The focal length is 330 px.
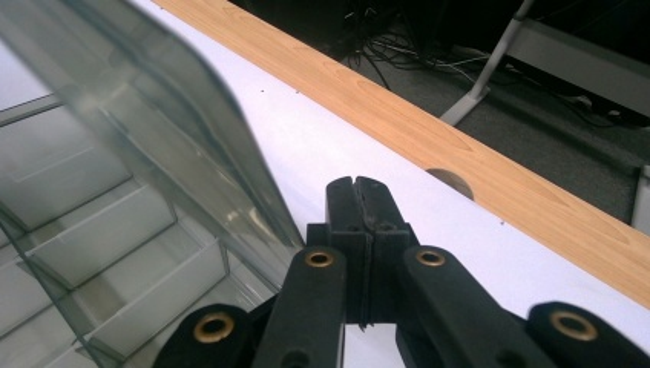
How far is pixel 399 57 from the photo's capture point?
5.605 ft

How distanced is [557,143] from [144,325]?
170.9 centimetres

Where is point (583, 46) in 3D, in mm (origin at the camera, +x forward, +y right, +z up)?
(1229, 963, 510)

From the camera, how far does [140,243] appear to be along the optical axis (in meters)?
0.19

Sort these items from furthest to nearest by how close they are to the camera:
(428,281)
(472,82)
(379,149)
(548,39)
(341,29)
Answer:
(472,82) → (341,29) → (548,39) → (379,149) → (428,281)

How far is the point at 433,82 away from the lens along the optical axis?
1.61 meters

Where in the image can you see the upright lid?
(144, 115)

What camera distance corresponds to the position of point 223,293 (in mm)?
178

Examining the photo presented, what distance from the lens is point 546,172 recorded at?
130.9 cm

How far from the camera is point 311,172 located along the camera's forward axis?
244 millimetres

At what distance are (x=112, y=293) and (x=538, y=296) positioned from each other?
248 millimetres

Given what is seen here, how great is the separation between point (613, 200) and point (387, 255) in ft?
5.29

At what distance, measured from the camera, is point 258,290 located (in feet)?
0.60

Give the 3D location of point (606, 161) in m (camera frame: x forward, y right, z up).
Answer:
(1.410, 1.203, 0.094)

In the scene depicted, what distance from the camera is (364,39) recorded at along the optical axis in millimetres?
1684

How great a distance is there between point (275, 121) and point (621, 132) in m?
1.95

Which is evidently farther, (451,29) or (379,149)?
(451,29)

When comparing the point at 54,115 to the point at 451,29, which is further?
the point at 451,29
